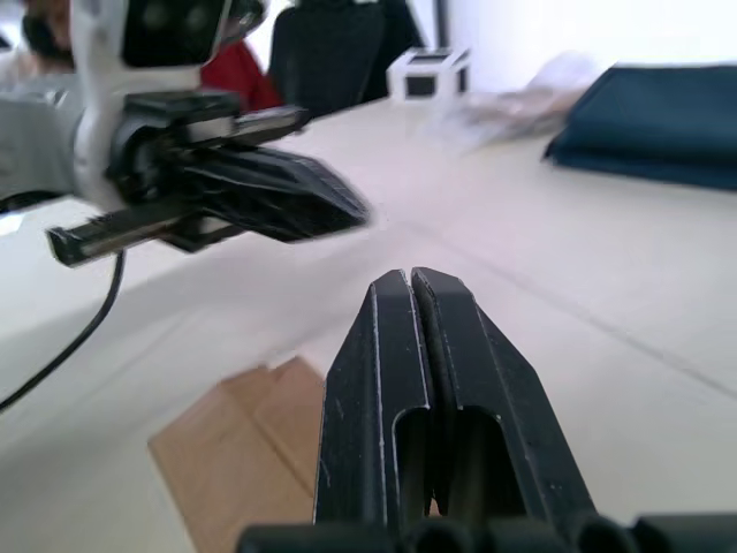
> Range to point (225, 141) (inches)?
roughly 6.9 in
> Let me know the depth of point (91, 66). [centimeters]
roughly 15.6 cm
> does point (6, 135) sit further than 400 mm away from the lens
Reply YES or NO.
NO
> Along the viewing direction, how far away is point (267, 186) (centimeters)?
roughly 14.2 cm
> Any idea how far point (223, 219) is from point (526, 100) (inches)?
roughly 19.8 in
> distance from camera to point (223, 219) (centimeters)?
roughly 16.0 cm
